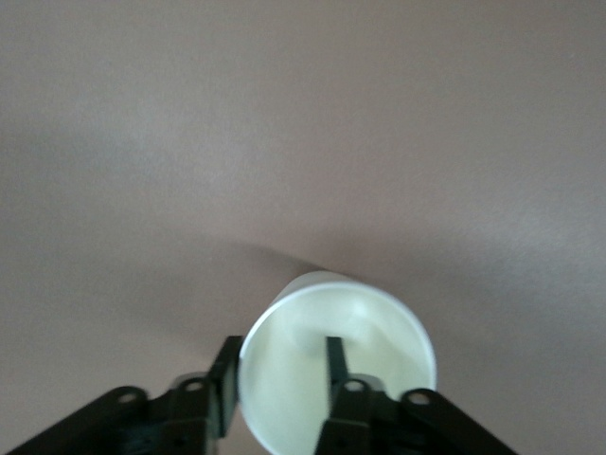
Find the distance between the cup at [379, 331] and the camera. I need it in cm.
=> Maybe 19.1 cm.
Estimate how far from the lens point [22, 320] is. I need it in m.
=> 0.230 m, roughly.
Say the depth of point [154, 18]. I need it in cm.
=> It's 21.4 cm away.
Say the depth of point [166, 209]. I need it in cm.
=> The depth is 22.3 cm.
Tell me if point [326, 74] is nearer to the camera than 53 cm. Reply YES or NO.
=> YES
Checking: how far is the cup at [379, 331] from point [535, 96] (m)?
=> Estimated: 0.164 m.
